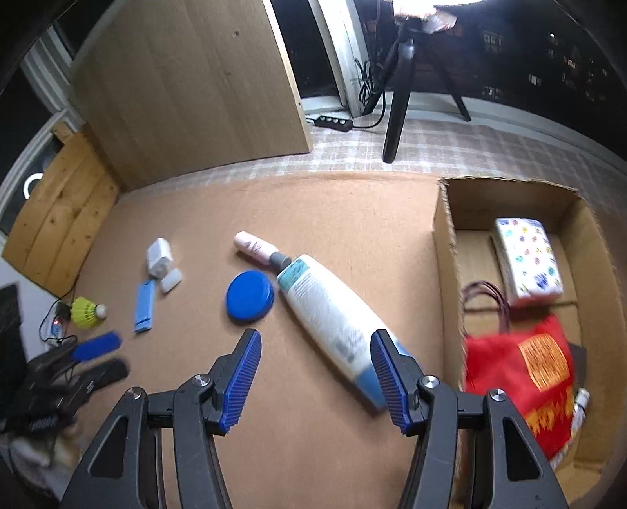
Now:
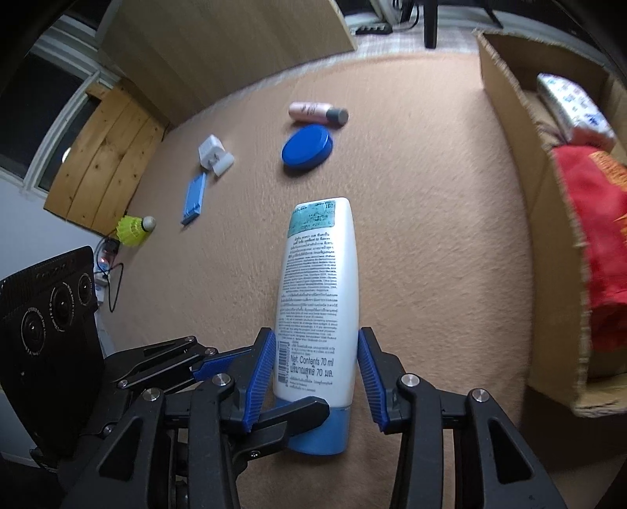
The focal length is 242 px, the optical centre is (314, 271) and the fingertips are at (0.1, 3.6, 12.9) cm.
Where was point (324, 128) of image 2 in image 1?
[267, 276]
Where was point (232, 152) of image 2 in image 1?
[179, 267]
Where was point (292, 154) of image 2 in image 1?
[236, 302]
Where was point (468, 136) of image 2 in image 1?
[405, 302]
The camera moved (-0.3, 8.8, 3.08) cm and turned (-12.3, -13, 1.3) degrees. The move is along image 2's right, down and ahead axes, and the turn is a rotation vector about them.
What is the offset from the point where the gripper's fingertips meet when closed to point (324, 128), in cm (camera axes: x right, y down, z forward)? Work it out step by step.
Same point in image 1: (267, 276)
Lens distortion: too large to triangulate
Depth by eye ≈ 19.1 cm
Right of the camera ≈ 0.9 cm
Down from the camera ≈ -13.0 cm
Offset = (right, down, depth) − fingertips = (0.9, -13.0, 19.1) − (0.1, 3.6, 12.9) = (0.8, -16.6, 6.2) cm
Would closing now pinch that exact spot? no
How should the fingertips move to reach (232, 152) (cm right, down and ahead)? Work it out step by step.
Same point in image 1: (179, 267)
Lens distortion: too large to triangulate
Depth by eye ≈ 28.0 cm
Right of the camera ≈ -10.9 cm
Down from the camera ≈ -15.8 cm
Offset = (right, down, depth) − fingertips = (-10.9, -15.8, 28.0) − (0.1, 3.6, 12.9) = (-11.0, -19.4, 15.1) cm
Would closing now pinch that exact spot? no
